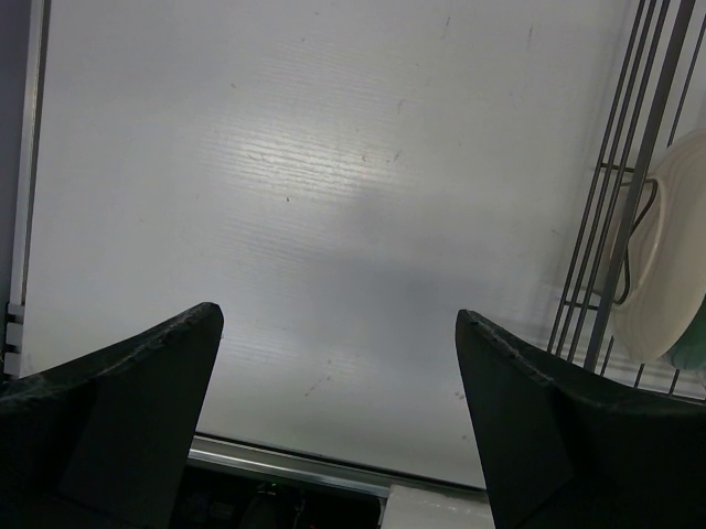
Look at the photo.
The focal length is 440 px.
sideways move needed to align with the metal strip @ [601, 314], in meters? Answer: With respect to the gripper tips, the lateral displacement of the metal strip @ [601, 314] is 0.153m right.
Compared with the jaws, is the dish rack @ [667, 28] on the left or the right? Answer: Relative to my fingers, the dish rack @ [667, 28] is on my right.
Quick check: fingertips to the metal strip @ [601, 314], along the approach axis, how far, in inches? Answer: The forward distance from the fingertips along the tool axis to the metal strip @ [601, 314] is 2.4in.
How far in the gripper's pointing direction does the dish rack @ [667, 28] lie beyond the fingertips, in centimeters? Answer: Looking down the gripper's axis, the fingertips are behind the dish rack @ [667, 28] by 26.2cm.
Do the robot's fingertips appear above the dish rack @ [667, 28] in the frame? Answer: No.
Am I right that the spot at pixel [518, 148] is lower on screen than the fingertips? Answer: No.
